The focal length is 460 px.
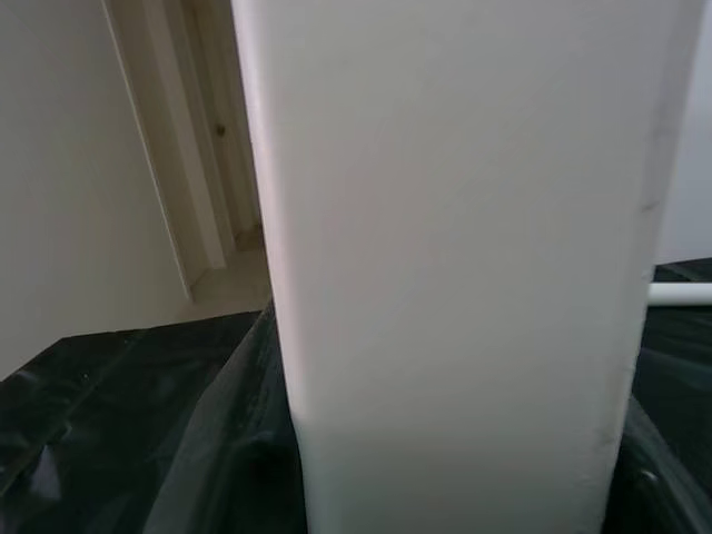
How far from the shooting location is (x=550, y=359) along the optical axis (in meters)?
0.06

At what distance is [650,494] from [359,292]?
0.04m

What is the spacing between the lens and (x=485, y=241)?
53 millimetres

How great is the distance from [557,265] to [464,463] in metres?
0.03

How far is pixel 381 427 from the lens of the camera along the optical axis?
0.187 ft

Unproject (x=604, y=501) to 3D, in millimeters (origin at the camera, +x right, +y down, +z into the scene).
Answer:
(32, 30, 59)

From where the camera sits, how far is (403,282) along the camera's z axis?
2.14 inches

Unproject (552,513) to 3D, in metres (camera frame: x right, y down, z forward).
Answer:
(0.025, 0.032, 0.059)

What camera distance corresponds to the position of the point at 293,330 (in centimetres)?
5.6

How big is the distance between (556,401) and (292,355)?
0.03m

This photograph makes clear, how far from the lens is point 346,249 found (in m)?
0.05

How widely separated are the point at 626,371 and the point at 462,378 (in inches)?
0.81

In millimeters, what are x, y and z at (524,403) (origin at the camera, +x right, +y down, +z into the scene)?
(20, 17, 56)

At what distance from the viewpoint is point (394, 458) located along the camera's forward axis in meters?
0.06

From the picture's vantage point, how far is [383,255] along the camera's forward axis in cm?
5.4

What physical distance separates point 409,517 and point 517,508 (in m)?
0.01

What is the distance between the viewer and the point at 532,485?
0.06m
